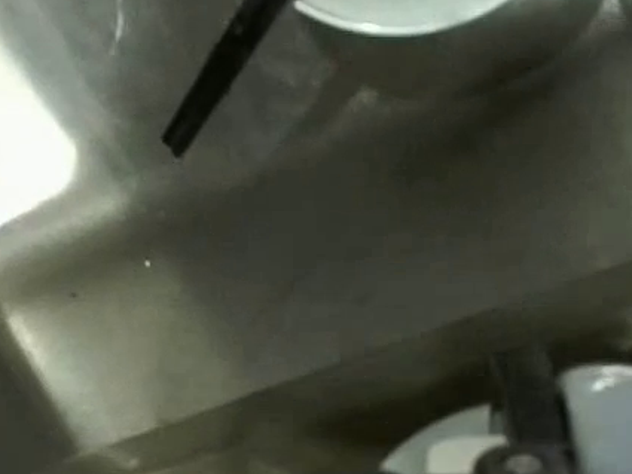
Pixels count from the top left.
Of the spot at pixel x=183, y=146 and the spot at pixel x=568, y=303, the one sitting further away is the spot at pixel x=183, y=146.
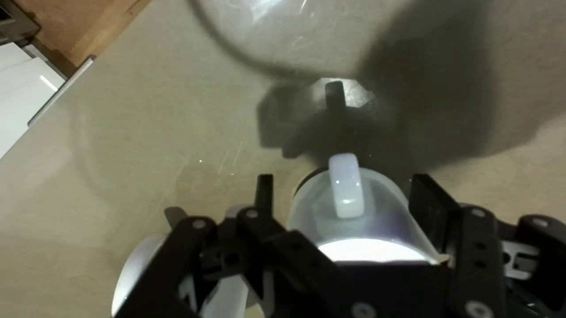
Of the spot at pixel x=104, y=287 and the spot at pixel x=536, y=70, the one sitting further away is the spot at pixel x=104, y=287.
